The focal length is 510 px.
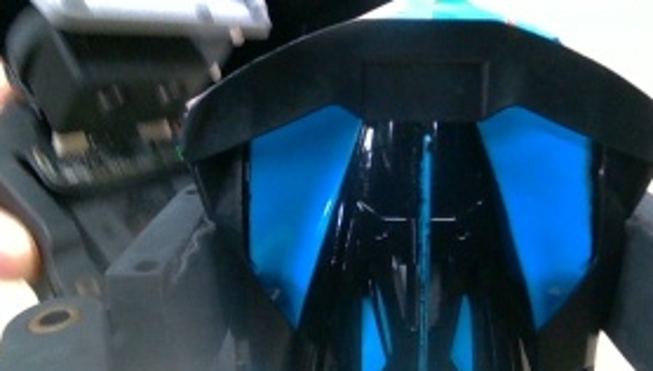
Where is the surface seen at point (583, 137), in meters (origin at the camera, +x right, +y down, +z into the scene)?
(0.037, -0.007, 0.070)

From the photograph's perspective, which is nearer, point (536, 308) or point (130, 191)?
point (536, 308)

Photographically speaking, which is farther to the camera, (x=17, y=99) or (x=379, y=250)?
(x=17, y=99)

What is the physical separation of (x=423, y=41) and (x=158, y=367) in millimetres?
55

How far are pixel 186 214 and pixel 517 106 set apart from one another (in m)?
0.053

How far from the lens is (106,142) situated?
0.166m

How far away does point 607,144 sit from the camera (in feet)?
0.225

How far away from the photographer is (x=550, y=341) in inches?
2.97

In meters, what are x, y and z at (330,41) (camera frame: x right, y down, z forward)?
(0.001, -0.019, 0.067)

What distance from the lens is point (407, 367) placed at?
0.256 ft

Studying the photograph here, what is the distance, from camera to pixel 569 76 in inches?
2.60

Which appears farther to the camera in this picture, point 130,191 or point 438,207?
point 130,191

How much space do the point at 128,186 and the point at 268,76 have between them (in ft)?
0.358

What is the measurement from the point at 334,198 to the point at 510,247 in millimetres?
27

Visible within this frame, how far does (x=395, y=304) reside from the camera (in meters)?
0.077

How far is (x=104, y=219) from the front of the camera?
153 mm

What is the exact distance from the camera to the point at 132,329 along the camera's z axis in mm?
68

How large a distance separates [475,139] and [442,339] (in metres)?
0.031

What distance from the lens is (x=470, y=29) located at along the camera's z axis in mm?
64

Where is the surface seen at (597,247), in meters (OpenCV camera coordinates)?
(0.041, 0.009, 0.074)

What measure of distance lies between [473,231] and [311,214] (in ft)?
0.080
